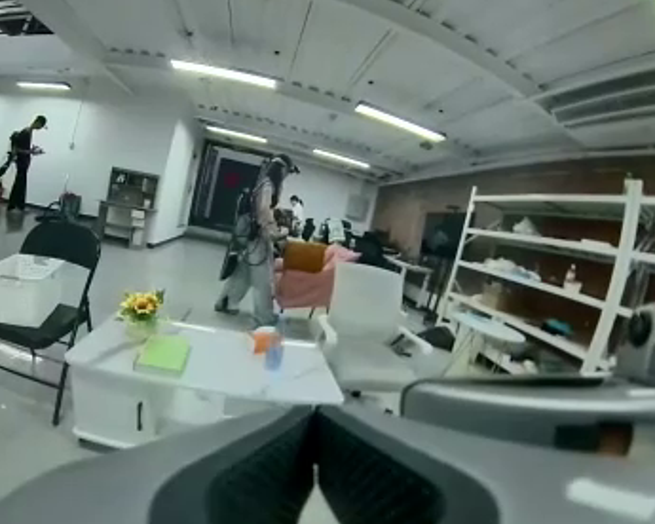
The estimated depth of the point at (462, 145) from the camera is 424.0 cm.
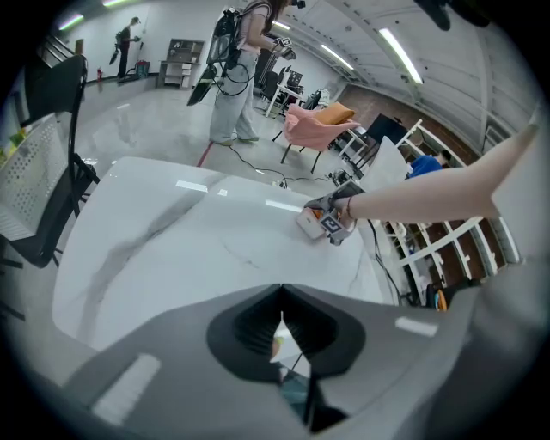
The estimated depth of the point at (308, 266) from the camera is 34.7 cm.
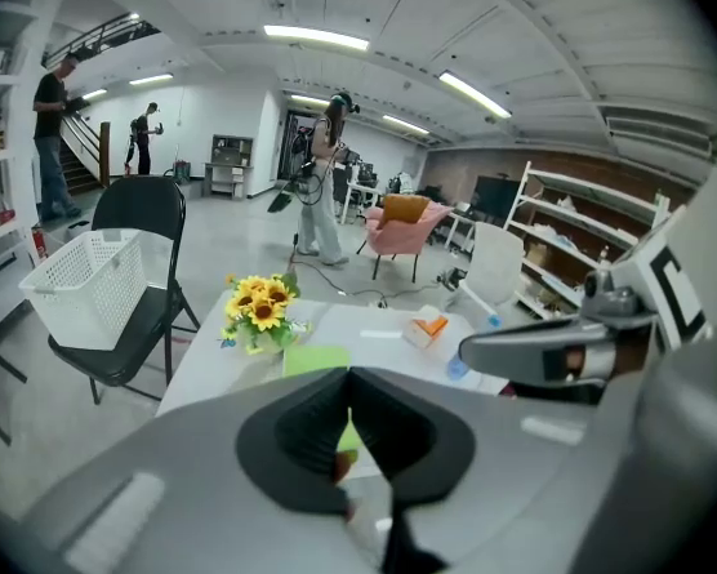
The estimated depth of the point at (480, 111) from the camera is 223.1 cm.
